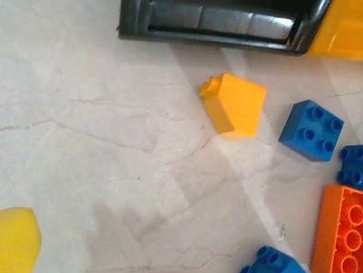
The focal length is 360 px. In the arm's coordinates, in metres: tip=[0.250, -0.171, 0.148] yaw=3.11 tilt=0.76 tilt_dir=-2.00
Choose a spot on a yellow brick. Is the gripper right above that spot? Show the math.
Yellow brick: pixel (234, 103)
Going straight down, the gripper lands at: (138, 198)
Error right in the image ≈ 0.048 m
Error up in the image ≈ 0.054 m
Image right, in the arm's axes = (cos(yaw), sin(yaw)) = (cos(3.11), sin(3.11)) = (-1.000, 0.032)
Image up, in the arm's axes = (-sin(yaw), cos(yaw)) = (-0.032, -1.000)
Move = error right × image right + error up × image up = 0.048 × (-1.000, 0.032) + 0.054 × (-0.032, -1.000) = (-0.050, -0.052) m
Goal = tip + move = (0.250, -0.171) + (-0.050, -0.052) = (0.200, -0.223) m
Distance to move = √((-0.050)² + (-0.052)²) = 0.072 m
Lined up (within 0.02 m)? 0.072 ≥ 0.02, so no
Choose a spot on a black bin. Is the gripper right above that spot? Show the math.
Black bin: pixel (218, 22)
Going straight down, the gripper lands at: (138, 198)
Error right in the image ≈ 0.036 m
Error up in the image ≈ 0.100 m
Image right, in the arm's axes = (cos(yaw), sin(yaw)) = (cos(3.11), sin(3.11)) = (-1.000, 0.032)
Image up, in the arm's axes = (-sin(yaw), cos(yaw)) = (-0.032, -1.000)
Move = error right × image right + error up × image up = 0.036 × (-1.000, 0.032) + 0.100 × (-0.032, -1.000) = (-0.039, -0.099) m
Goal = tip + move = (0.250, -0.171) + (-0.039, -0.099) = (0.211, -0.270) m
Distance to move = √((-0.039)² + (-0.099)²) = 0.106 m
Lined up (within 0.02 m)? 0.106 ≥ 0.02, so no
